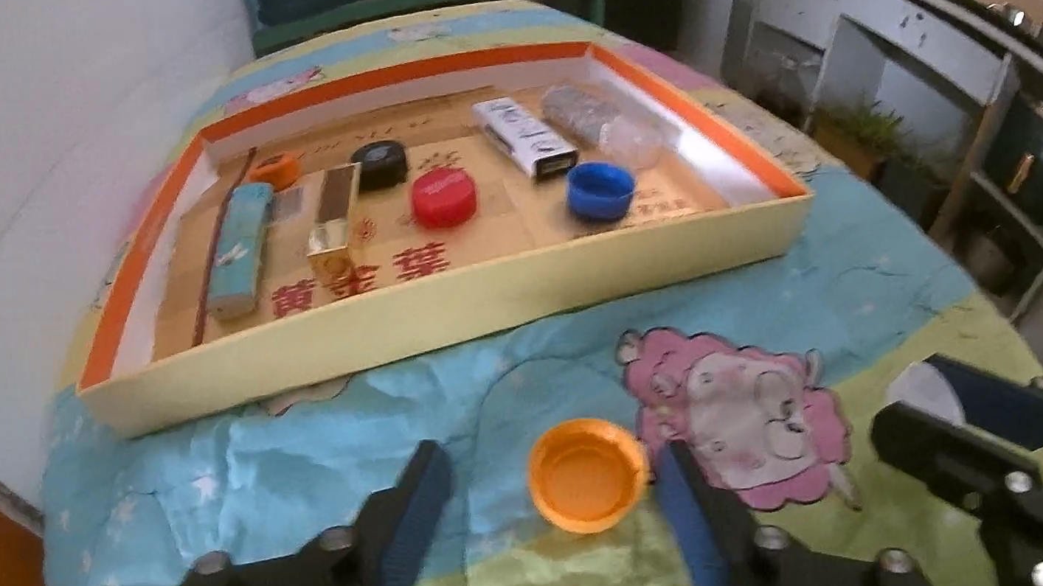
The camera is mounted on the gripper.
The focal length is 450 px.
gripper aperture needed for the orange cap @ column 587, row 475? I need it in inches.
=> 1.3
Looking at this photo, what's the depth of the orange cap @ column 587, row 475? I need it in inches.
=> 4.6
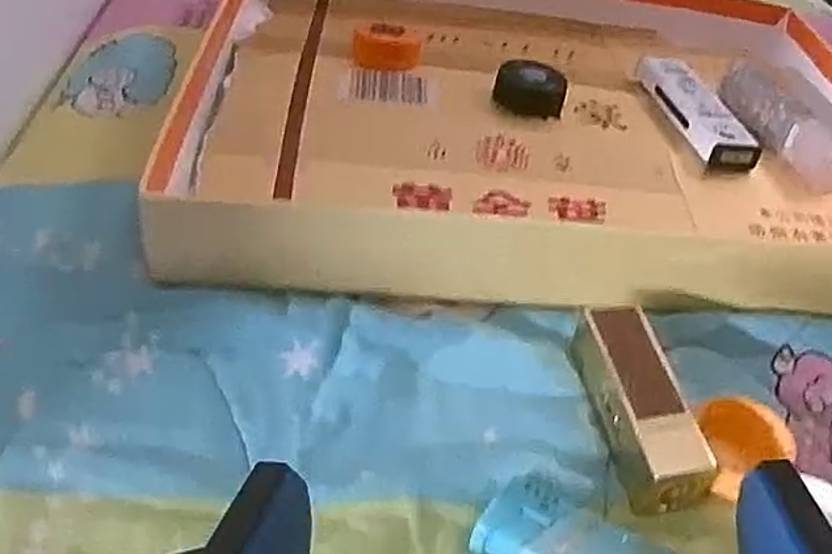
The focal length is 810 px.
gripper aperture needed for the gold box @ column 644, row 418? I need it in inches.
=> 0.9
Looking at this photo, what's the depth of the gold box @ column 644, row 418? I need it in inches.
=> 7.9
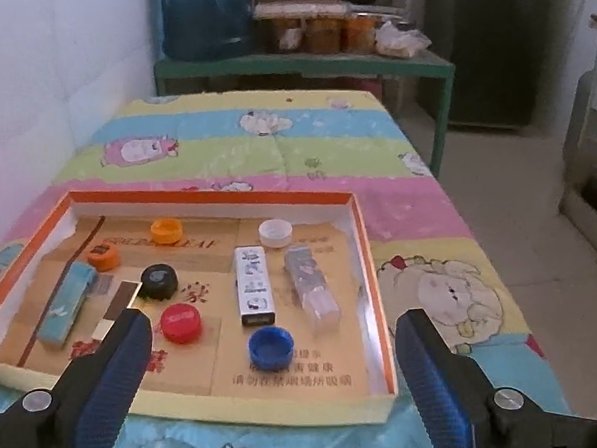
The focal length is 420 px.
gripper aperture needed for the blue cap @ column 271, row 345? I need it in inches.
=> 1.2
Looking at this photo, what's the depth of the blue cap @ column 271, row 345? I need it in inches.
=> 10.8
